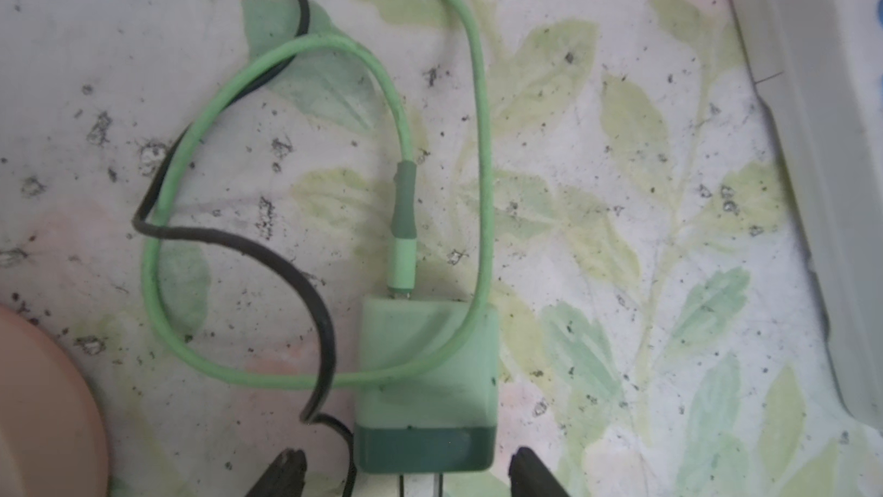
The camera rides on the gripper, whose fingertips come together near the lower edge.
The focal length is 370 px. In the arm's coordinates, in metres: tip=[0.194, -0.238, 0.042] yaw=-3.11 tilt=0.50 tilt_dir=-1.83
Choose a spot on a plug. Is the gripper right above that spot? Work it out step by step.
Plug: pixel (426, 419)
Spot straight below the gripper: (399, 457)
Offset right in the image: about 0.007 m
Offset up in the image: about 0.010 m
Image right, in the arm's axes = (cos(yaw), sin(yaw)) = (cos(-3.11), sin(-3.11)) = (-1.000, -0.032)
Image up, in the arm's axes = (-sin(yaw), cos(yaw)) = (0.032, -1.000)
Move = offset right * image right + offset up * image up = 0.007 * (-1.000, -0.032) + 0.010 * (0.032, -1.000) = (-0.007, -0.010) m
New position = tip + move = (0.194, -0.238) + (-0.007, -0.010) = (0.187, -0.248) m
Distance to move = sqrt((-0.007)^2 + (-0.010)^2) = 0.012 m
Lined up (within 0.02 m)? 0.012 < 0.02, so yes
